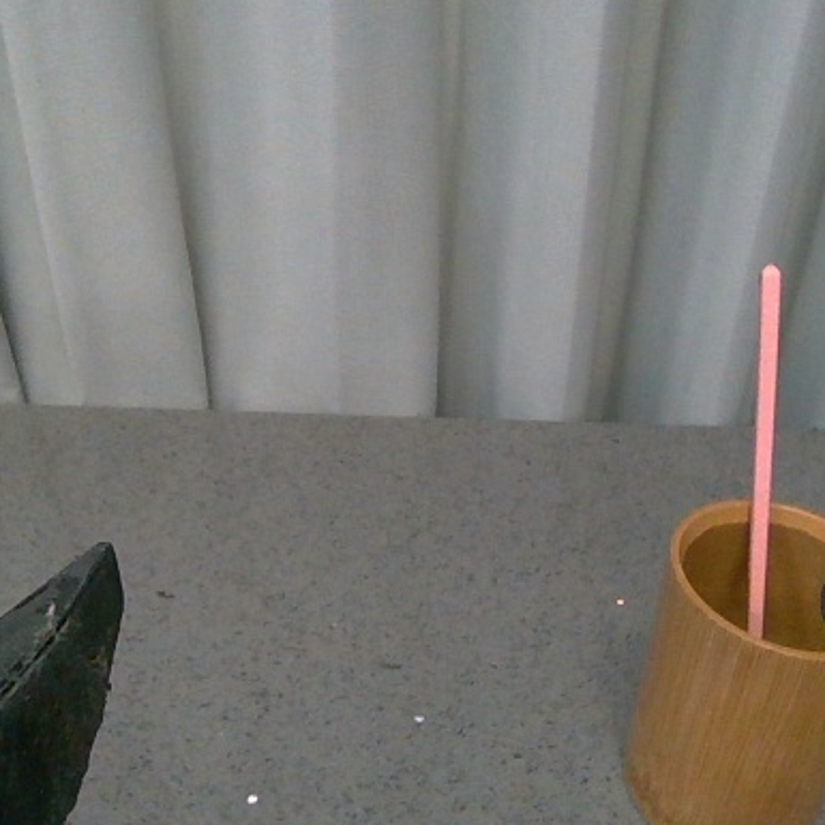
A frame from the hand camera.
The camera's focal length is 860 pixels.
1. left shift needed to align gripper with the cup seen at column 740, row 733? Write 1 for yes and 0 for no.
0
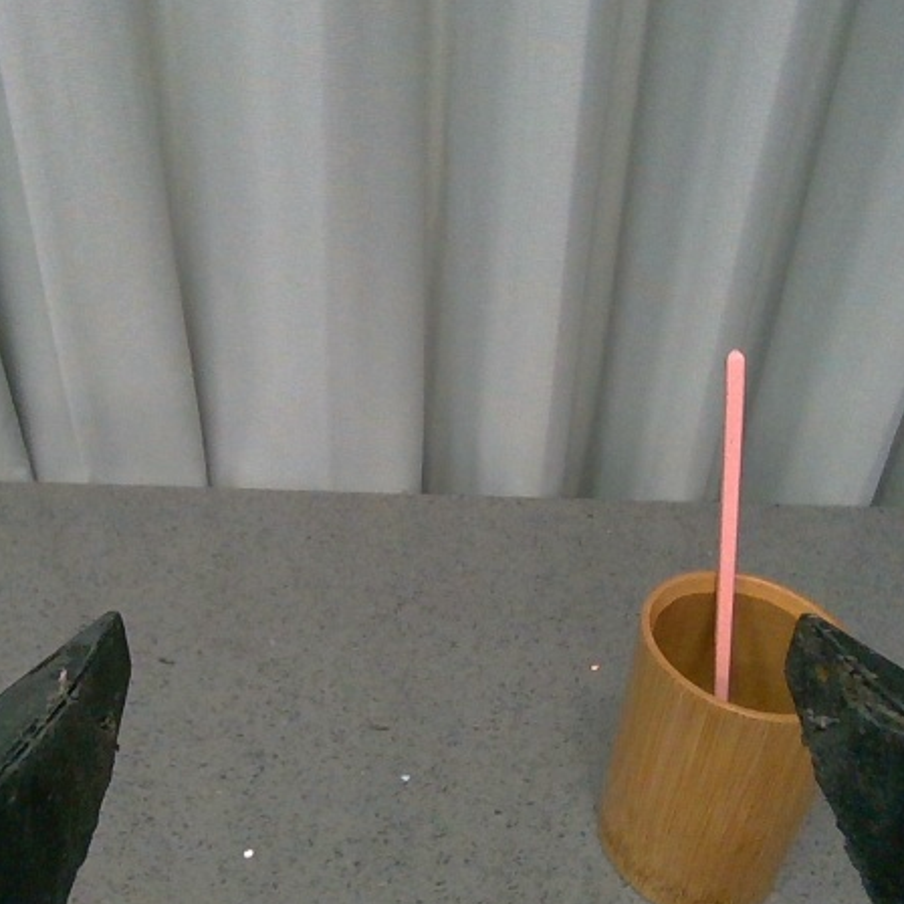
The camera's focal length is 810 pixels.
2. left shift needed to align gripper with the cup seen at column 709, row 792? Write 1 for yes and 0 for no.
0
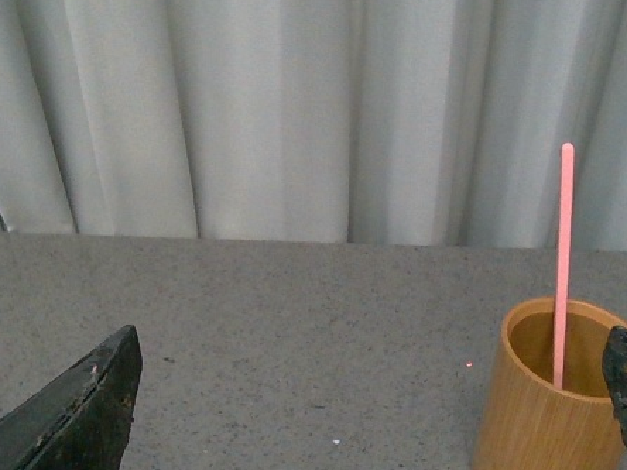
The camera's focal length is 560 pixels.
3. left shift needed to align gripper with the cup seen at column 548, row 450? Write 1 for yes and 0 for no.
0
